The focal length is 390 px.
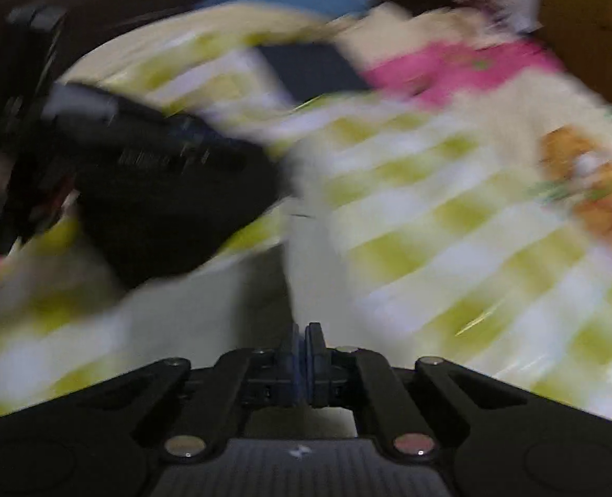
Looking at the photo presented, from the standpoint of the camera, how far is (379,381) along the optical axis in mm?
81

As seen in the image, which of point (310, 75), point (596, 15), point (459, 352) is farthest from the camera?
point (596, 15)

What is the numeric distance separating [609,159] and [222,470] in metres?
0.743

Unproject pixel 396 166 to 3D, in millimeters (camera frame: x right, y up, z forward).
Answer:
(121, 109, 506)

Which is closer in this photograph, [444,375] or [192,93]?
[444,375]

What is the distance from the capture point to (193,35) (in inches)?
22.81

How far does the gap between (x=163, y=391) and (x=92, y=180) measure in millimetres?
200

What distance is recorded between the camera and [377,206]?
43.9 cm

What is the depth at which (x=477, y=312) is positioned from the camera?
0.325 m

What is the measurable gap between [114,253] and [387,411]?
1.097ft

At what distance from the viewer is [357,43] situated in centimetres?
78.4

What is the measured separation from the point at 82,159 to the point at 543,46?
1.599 m

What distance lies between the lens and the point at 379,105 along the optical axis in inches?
24.90

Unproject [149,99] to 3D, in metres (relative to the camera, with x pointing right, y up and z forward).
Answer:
(-0.267, 0.255, 0.601)

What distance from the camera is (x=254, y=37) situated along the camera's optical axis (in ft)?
2.122

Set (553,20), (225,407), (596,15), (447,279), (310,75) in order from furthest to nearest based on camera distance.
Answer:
1. (553,20)
2. (596,15)
3. (310,75)
4. (447,279)
5. (225,407)

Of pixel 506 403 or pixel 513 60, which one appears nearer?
pixel 506 403

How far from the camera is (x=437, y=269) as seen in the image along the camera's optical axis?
37.0 cm

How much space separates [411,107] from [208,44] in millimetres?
368

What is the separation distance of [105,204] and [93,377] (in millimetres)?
171

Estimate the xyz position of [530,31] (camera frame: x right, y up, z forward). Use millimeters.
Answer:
(930, 884, 1232)

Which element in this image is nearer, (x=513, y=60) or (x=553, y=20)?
(x=513, y=60)

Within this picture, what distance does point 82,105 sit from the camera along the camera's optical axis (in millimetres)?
228
